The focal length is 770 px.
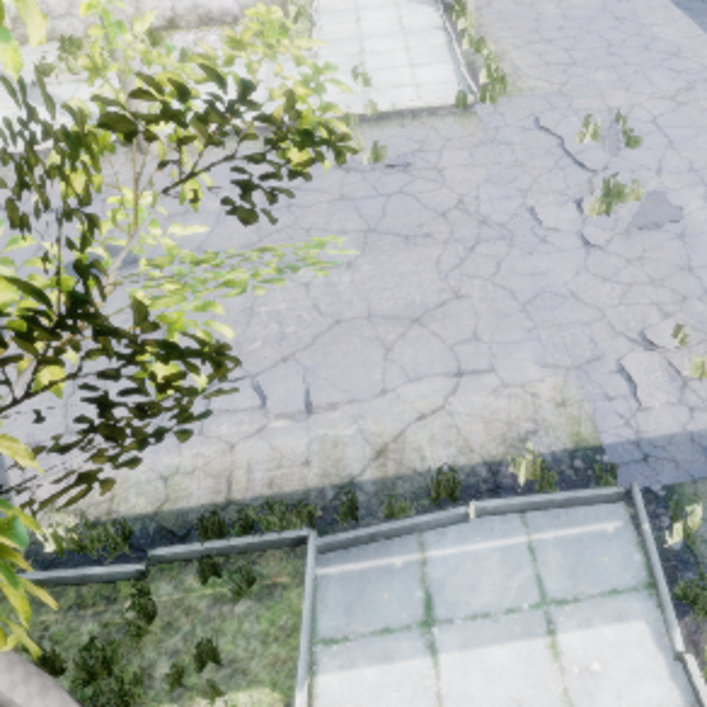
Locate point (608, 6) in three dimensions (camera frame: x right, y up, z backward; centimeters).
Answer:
(614, 837, -1706)

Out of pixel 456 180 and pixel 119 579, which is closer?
pixel 119 579

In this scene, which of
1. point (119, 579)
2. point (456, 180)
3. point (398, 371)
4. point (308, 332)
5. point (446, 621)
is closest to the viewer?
point (446, 621)

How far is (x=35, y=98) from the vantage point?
54.0 ft

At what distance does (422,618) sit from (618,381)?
135 inches

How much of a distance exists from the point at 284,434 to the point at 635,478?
373cm

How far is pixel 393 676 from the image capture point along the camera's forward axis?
6775mm

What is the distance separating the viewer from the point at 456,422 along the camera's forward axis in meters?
8.56

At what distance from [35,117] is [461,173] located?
31.1ft

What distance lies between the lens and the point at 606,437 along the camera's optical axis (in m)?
8.10

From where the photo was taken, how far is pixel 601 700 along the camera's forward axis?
634 centimetres

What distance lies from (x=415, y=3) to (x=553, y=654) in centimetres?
1636

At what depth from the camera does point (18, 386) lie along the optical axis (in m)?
4.28

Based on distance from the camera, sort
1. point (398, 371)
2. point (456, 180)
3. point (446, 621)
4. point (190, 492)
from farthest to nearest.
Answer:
point (456, 180), point (398, 371), point (190, 492), point (446, 621)

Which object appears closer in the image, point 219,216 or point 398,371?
point 398,371

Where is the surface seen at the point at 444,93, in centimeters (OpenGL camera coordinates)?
(179, 513, -1453)

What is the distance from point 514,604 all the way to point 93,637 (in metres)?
3.44

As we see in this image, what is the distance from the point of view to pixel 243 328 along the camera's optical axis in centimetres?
1021

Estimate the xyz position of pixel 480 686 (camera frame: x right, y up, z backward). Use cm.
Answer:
(106, -261, -659)

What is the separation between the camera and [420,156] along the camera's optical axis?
42.1 ft

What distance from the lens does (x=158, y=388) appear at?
3988mm

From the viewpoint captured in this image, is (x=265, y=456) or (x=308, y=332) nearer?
(x=265, y=456)

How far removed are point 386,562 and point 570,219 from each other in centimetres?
592
